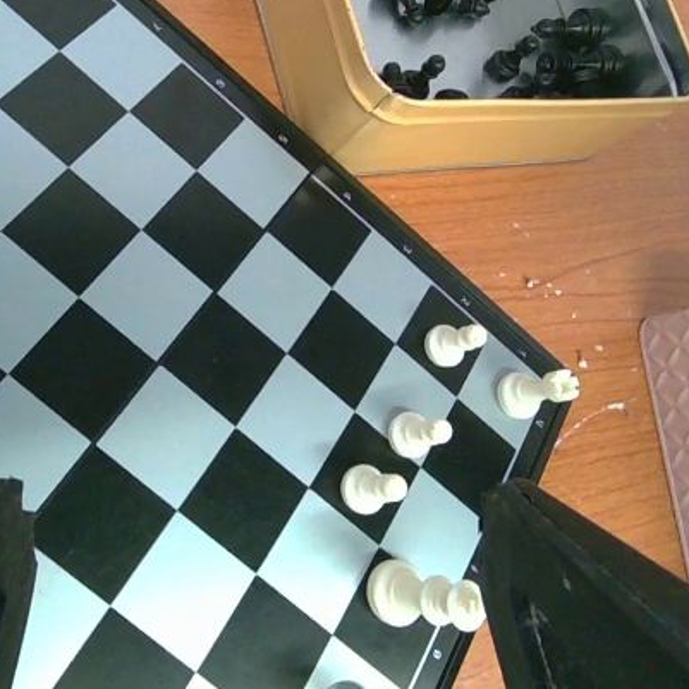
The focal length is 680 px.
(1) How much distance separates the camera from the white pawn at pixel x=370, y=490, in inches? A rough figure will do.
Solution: Roughly 8 inches
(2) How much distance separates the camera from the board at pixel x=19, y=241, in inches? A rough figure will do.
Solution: Roughly 8 inches
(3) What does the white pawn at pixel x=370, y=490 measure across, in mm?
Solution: Roughly 14 millimetres
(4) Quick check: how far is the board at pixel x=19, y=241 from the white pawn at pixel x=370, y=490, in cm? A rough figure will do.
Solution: Roughly 14 centimetres
